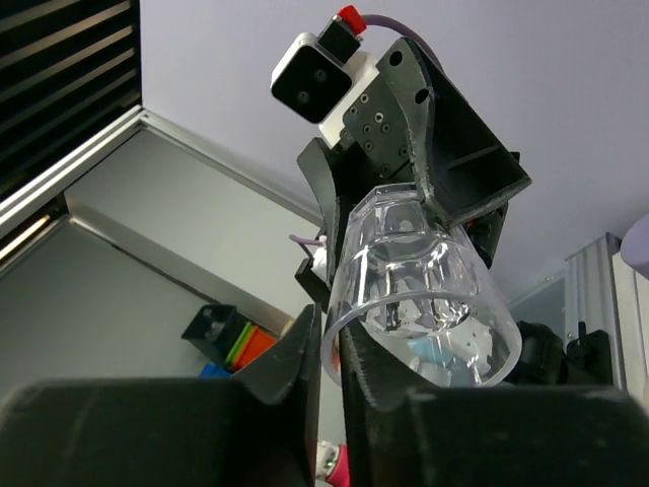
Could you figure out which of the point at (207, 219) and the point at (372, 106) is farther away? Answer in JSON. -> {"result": "point at (207, 219)"}
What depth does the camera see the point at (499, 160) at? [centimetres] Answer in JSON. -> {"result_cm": 17.6}
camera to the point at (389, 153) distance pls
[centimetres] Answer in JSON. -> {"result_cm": 21.4}
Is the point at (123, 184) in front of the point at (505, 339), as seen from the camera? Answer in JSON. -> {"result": false}
